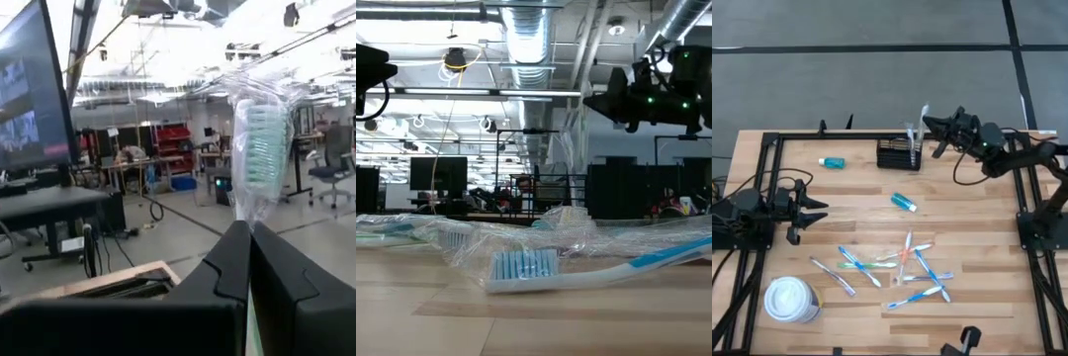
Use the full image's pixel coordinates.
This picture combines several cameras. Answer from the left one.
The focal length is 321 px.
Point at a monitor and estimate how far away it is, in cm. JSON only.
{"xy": [17, 94], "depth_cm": 97.9}
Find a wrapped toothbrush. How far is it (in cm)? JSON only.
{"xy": [260, 147], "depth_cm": 9.8}
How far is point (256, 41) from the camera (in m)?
5.347
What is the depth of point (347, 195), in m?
4.514
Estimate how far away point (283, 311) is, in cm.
6.7
